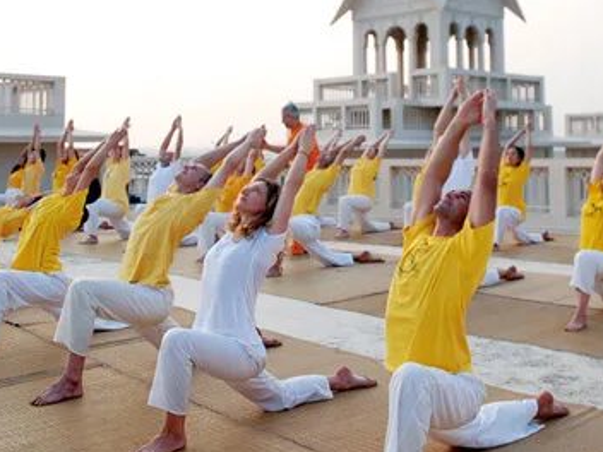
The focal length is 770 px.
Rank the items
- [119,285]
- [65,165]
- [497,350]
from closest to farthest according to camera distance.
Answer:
[119,285] → [497,350] → [65,165]

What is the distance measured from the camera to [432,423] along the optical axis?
334 centimetres

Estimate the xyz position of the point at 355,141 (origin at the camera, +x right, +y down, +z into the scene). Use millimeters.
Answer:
(711, -1116, 10061)

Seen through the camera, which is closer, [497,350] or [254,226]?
[254,226]

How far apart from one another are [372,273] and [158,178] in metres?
4.39

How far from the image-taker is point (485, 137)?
134 inches

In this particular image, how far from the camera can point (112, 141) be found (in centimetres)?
583

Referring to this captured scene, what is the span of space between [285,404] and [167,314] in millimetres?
986

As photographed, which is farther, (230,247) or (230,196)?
(230,196)

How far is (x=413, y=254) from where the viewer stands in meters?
3.50

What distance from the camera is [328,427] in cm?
422

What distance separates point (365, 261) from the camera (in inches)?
416

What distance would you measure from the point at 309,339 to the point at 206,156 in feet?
6.09

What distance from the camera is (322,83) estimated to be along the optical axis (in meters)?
24.7

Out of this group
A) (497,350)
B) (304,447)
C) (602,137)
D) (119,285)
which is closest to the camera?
(304,447)

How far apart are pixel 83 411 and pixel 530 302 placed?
465 centimetres

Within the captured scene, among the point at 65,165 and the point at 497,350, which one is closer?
the point at 497,350

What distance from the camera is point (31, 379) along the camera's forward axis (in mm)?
5306

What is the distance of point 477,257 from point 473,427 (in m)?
0.92

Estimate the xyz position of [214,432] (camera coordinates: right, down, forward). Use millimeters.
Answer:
(-462, 1107, 4201)

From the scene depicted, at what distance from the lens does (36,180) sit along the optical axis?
1386 cm

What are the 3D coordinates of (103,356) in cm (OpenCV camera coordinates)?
(-147, 97, 584)

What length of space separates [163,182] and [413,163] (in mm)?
5670
